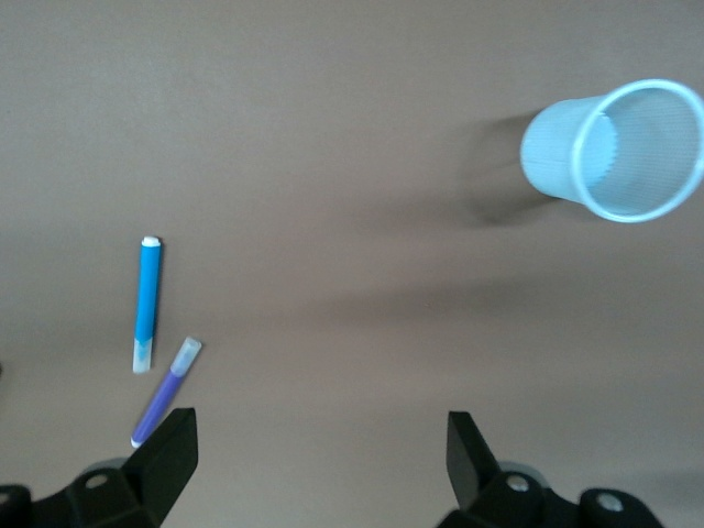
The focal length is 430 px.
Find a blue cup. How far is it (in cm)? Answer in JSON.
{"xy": [619, 153], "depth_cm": 35.9}
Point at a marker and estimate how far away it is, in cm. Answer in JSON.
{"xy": [169, 385], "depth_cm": 41.2}
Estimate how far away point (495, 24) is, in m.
0.339
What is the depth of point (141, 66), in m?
0.342
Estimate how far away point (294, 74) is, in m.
0.346
